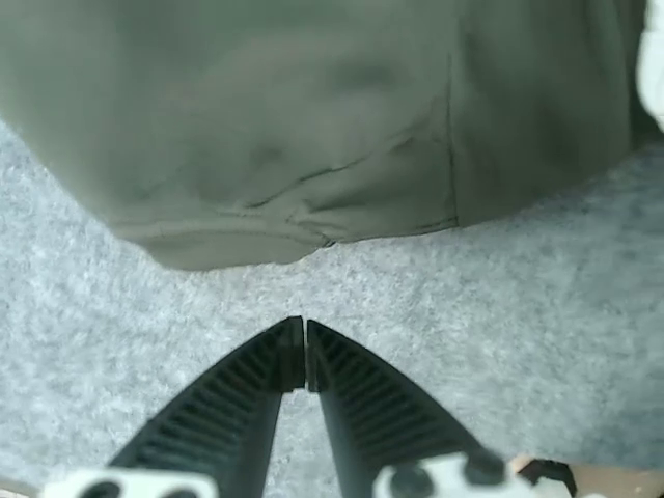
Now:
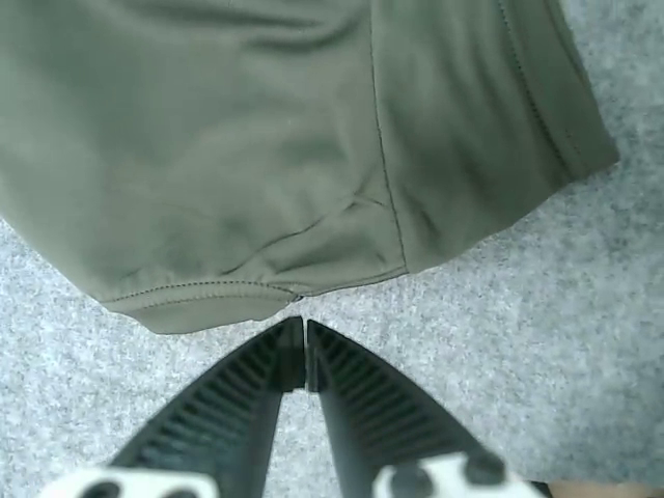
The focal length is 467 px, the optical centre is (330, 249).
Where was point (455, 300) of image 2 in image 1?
[502, 262]
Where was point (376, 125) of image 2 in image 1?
[441, 54]
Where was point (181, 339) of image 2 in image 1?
[190, 279]
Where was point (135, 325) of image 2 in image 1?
[140, 259]
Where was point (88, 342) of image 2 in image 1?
[85, 274]
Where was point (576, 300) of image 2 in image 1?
[632, 274]
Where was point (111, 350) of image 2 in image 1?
[110, 284]
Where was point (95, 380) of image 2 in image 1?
[90, 316]
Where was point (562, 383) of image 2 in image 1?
[603, 362]
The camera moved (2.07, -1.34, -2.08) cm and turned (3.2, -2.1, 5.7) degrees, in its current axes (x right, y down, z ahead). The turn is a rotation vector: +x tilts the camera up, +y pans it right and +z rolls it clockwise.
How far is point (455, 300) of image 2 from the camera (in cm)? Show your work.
Same point in image 1: (502, 262)
Lens distortion: small
Without the rotation = (502, 262) rotated by (-3.2, 2.1, -5.7) degrees = (524, 270)
Shift in x = 524 - 455 = 69 px
Pixels from centre = 524 - 330 = 194 px
Depth = (focal length * move right - pixels from centre * move ahead) / shift = (467 * 2.07 - 194 * (-2.08)) / 69 = (966.69 - (-403.52)) / 69 = 1370.21 / 69 = 19.9 cm
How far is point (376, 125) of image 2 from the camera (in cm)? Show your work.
Same point in image 1: (441, 54)
Lens distortion: small
Without the rotation = (441, 54) rotated by (-3.2, 2.1, -5.7) degrees = (438, 72)
Shift in x = 438 - 376 = 62 px
Pixels from centre = 438 - 330 = 108 px
Depth = (focal length * move right - pixels from centre * move ahead) / shift = (467 * 2.07 - 108 * (-2.08)) / 62 = (966.69 - (-224.64)) / 62 = 1191.33 / 62 = 19.2 cm
